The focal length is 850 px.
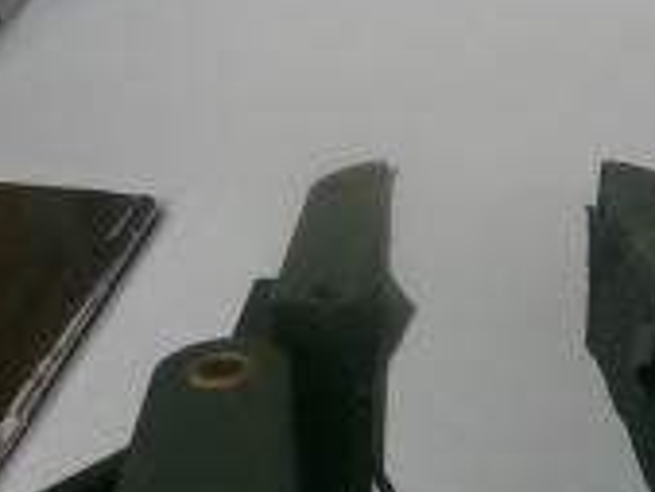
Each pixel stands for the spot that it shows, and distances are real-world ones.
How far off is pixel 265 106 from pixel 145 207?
0.148 ft

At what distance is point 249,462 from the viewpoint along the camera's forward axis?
0.06 metres

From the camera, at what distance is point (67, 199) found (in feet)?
0.83

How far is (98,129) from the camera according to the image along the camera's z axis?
0.907 ft

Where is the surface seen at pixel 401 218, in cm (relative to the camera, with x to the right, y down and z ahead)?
(1.8, -0.7, 20.0)

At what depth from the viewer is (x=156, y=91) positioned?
277 millimetres

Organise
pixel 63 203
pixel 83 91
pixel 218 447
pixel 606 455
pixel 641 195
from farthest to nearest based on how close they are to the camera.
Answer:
pixel 83 91 → pixel 63 203 → pixel 606 455 → pixel 641 195 → pixel 218 447

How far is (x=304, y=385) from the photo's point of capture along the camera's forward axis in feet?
0.26

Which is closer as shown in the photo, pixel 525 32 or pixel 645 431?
pixel 645 431

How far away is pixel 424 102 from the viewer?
0.22 metres

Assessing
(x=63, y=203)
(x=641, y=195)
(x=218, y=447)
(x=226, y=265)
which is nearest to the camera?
(x=218, y=447)

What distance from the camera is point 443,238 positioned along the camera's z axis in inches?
7.52

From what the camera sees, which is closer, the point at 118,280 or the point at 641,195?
the point at 641,195

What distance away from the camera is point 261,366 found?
0.07 meters

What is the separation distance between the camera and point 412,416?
0.17 metres

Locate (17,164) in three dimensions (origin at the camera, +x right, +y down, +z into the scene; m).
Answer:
(-0.099, -0.027, 0.283)

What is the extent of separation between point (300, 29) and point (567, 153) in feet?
0.36

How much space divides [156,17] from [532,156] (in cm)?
16.9

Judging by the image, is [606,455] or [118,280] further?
[118,280]

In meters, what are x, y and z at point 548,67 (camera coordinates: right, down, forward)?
(0.057, -0.046, 0.210)

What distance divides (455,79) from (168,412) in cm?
17.0

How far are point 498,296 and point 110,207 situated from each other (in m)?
0.12

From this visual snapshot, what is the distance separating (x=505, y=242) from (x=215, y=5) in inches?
6.33
